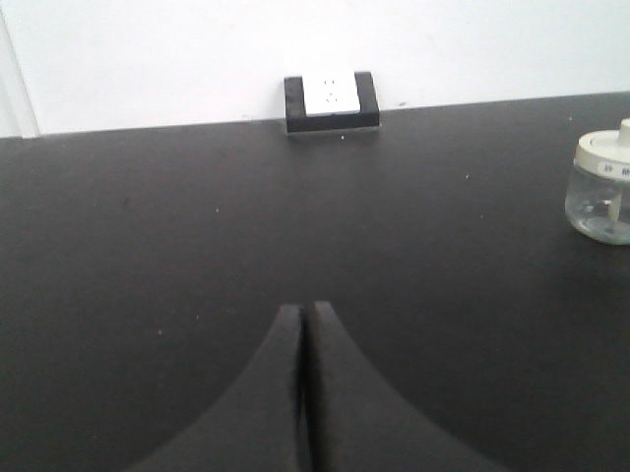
Is the jar seen at (598, 192) on the gripper's right or left side? Reply in plain English. Right for the jar seen at (598, 192).
From the tips of the fingers, how far forward along the approach axis is the jar seen at (598, 192)? I need it in centimetres. Reply in plain English. About 27.7 centimeters, forward only.
